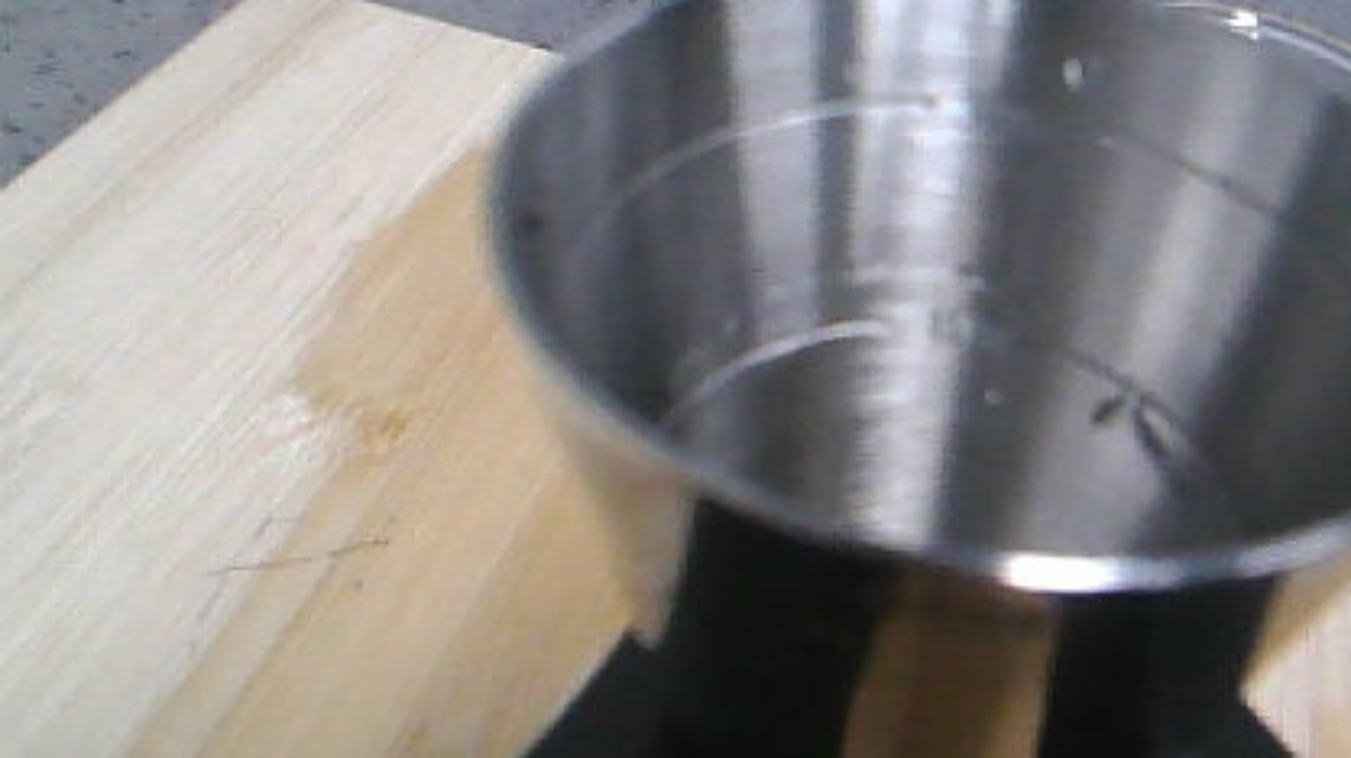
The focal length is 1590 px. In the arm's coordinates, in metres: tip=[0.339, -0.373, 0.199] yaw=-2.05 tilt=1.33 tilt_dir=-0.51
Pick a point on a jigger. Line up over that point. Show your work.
Jigger: pixel (983, 315)
Spot straight below the gripper: (903, 680)
Gap right in the picture ~ 0.000 m
Gap up in the picture ~ 0.002 m
Picture right, in the arm's axes = (cos(yaw), sin(yaw)) = (cos(-2.05), sin(-2.05)) = (-0.461, -0.887)
Picture up, in the arm's axes = (-sin(yaw), cos(yaw)) = (0.887, -0.461)
Move = gap right * picture right + gap up * picture up = 0.000 * (-0.461, -0.887) + 0.002 * (0.887, -0.461) = (0.002, -0.001) m
New position = tip + move = (0.339, -0.373) + (0.002, -0.001) = (0.341, -0.374) m
Distance to move = sqrt(0.002**2 + (-0.001)**2) = 0.002 m
Lined up to begin with (within 0.02 m)? 0.002 < 0.02, so yes
